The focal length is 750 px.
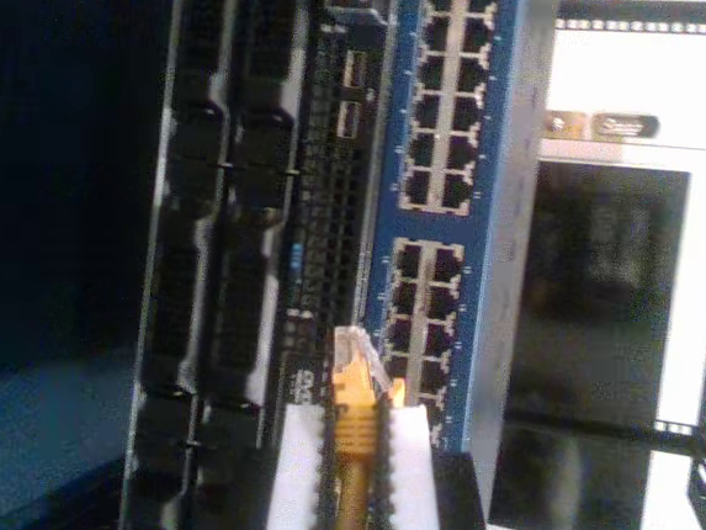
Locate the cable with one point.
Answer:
[357, 430]

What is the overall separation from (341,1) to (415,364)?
13.4 centimetres

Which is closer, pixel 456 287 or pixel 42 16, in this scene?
pixel 456 287

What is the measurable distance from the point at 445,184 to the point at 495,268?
0.05 metres

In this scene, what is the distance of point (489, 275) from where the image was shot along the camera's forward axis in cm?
28.6

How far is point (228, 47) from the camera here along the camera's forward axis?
286 mm

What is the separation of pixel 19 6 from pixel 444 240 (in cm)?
23.3

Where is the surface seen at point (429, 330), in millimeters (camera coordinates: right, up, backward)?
(29, -25, -282)

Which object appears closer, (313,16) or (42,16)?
(313,16)

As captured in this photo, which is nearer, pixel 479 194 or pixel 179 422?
pixel 479 194

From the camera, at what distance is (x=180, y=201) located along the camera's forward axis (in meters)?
0.29

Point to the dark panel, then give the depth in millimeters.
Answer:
[330,190], 280 millimeters

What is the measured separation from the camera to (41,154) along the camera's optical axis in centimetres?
39.0

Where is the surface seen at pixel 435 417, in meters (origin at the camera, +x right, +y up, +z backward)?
(0.031, -0.057, -0.282)

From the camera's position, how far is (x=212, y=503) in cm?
29.3

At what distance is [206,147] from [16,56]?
0.13 meters

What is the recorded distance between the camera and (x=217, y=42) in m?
0.29

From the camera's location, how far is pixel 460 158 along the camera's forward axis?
27.6 centimetres

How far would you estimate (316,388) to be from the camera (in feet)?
0.93
